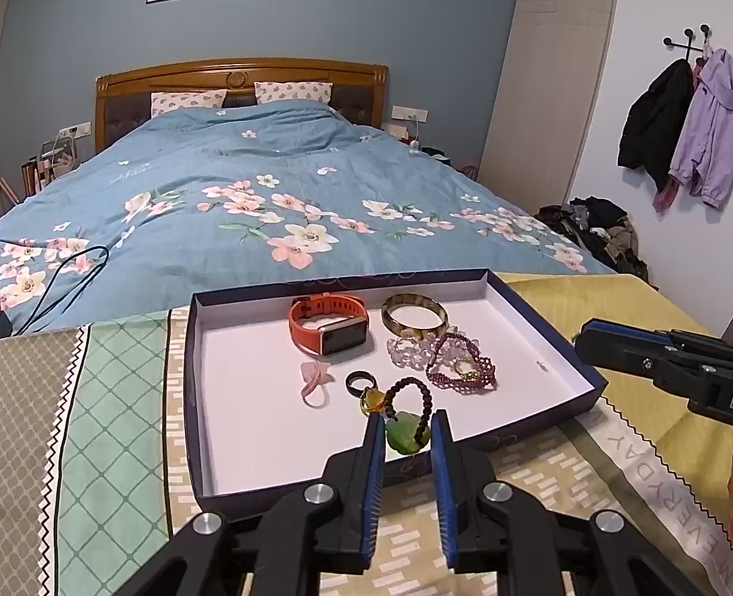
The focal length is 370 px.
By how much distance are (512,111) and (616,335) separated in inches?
101.11

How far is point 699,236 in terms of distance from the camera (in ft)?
3.581

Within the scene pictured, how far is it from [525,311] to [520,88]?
2419 millimetres

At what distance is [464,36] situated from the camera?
200.7 centimetres

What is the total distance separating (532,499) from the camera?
0.068 metres

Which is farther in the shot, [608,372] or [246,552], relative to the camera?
[608,372]

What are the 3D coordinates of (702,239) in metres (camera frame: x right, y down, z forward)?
(1.426, -0.298, 1.081)

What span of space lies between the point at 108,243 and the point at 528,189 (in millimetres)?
2269

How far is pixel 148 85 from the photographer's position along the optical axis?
1.579 m

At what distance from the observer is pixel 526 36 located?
1.882 m

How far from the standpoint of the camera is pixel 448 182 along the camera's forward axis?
3.878 ft

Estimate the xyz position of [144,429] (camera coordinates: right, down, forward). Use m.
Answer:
(-0.150, 0.082, 0.201)

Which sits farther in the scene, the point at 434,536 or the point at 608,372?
the point at 608,372

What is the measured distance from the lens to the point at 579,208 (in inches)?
60.77

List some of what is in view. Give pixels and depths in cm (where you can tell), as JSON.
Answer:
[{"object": "patchwork cloth", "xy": [103, 422], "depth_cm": 19.7}, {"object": "pink ring", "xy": [315, 383]}, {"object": "bangle", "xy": [415, 311]}, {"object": "orange watch", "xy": [330, 326], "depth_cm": 27.3}, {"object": "dark bead bracelet", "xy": [411, 389]}, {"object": "clear bead bracelet", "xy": [408, 353]}]

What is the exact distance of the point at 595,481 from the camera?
0.197m

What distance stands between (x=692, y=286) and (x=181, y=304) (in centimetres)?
180.5

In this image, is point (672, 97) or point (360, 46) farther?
point (360, 46)
